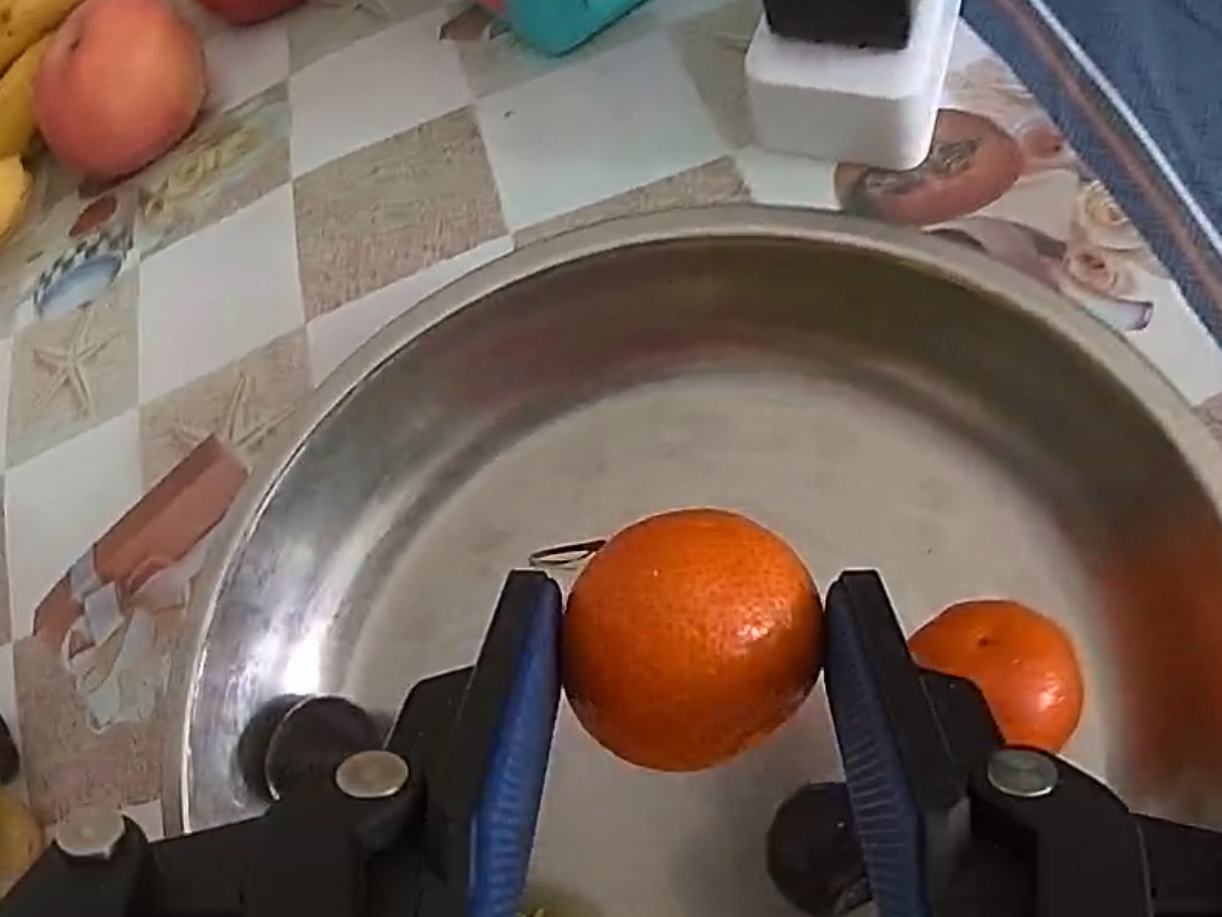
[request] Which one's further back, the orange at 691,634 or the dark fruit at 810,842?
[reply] The dark fruit.
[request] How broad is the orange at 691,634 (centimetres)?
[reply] Around 3.3 centimetres.
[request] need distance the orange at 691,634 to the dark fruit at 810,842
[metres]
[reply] Around 0.076 metres.
